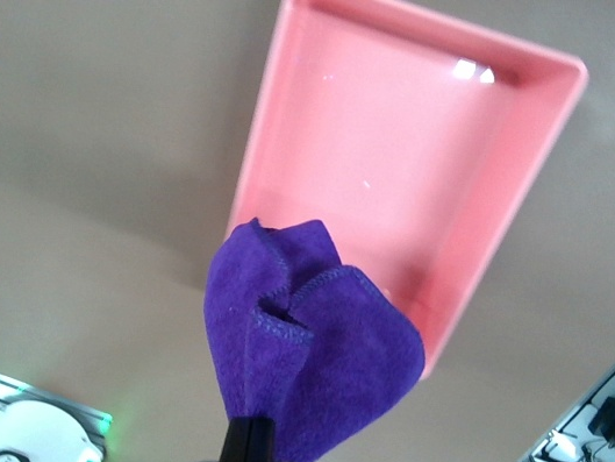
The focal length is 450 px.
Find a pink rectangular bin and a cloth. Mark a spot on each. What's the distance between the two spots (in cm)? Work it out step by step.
Pink rectangular bin: pixel (409, 122), depth ≈ 46.3 cm
Cloth: pixel (316, 354), depth ≈ 17.7 cm
Difference across the image ≈ 22.5 cm
Depth difference = 46.3 - 17.7 = 28.6 cm
Total distance = √(difference across the image² + depth difference²) = √(22.5² + 28.6²) = 36.4 cm
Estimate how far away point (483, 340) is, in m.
0.57
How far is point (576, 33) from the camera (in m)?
0.42
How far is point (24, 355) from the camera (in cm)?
64.0
